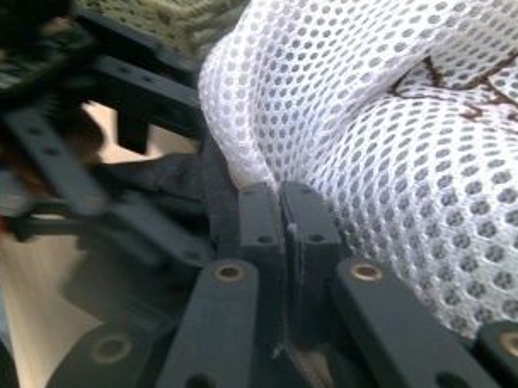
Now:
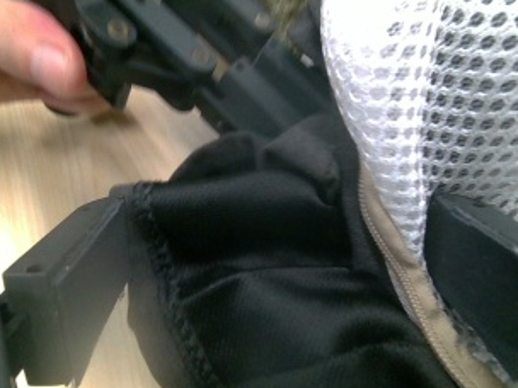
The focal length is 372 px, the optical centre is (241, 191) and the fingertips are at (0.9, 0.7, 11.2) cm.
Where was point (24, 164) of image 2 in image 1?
[47, 271]
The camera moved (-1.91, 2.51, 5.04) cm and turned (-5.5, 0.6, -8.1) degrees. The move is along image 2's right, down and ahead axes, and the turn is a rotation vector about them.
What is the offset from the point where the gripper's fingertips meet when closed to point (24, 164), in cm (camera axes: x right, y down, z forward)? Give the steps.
Match in image 1: (47, 271)
Lens distortion: small
Corrected for the turn = (47, 271) rotated by (5.5, -0.6, 8.1) degrees = (38, 207)
Disparity in y = 207 - 164 = 43 px
Pixels from centre = 207 - 191 = 16 px
Depth = (focal length · move down - pixels from centre · move ahead) / disparity = (372 · 2.51 - 16 · 5.04) / 43 = (933.72 - 80.64) / 43 = 853.08 / 43 = 19.8 cm
Right of the camera = (x - centre x) · depth / focal length = (24 - 241) · 19.8 / 372 = -11.6 cm
Down from the camera = (y - centre y) · depth / focal length = (164 - 191) · 19.8 / 372 = -1.4 cm
Offset = (right, down, depth) - fingertips = (-11.6, -1.4, 19.8) - (0.9, 0.7, 11.2) = (-12.5, -2.1, 8.6) cm
Between the fingers? no
